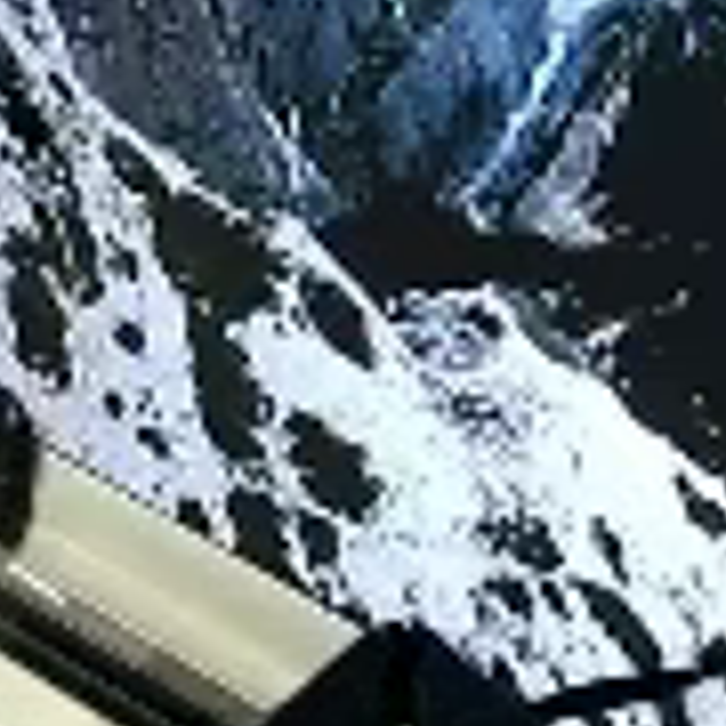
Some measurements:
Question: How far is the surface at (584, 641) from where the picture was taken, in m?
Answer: 0.525

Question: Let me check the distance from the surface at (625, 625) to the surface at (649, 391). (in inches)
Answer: 2.6

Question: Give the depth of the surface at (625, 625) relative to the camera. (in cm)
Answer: 52.0

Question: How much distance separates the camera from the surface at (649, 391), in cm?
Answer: 51.3

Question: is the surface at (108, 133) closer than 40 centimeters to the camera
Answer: No

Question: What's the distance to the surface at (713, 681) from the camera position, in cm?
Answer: 51.1

